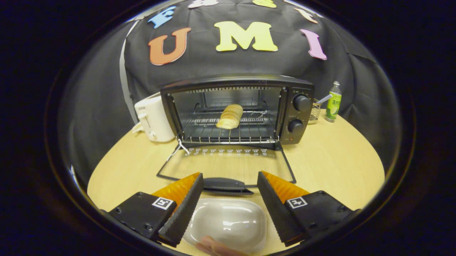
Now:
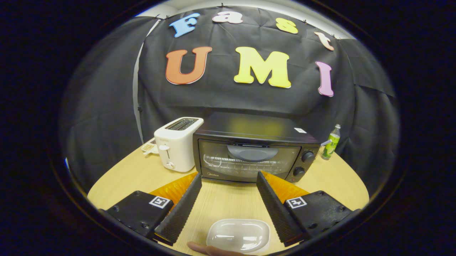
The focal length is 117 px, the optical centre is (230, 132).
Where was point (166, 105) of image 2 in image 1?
[154, 86]
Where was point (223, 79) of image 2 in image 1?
[206, 51]
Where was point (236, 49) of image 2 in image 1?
[215, 24]
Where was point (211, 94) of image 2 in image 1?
[195, 66]
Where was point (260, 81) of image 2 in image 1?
[244, 47]
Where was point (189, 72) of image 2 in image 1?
[172, 51]
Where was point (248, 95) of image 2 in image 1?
[233, 61]
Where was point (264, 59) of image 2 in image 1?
[245, 29]
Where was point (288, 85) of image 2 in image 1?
[275, 48]
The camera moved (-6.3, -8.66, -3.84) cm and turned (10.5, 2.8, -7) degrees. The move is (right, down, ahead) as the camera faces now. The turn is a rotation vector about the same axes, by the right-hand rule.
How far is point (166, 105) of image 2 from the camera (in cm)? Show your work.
Same point in image 1: (154, 86)
Lens distortion: too large to triangulate
Estimated depth: about 61.6 cm
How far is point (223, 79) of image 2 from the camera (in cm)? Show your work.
Same point in image 1: (206, 51)
Lens distortion: too large to triangulate
Estimated depth: about 58.1 cm
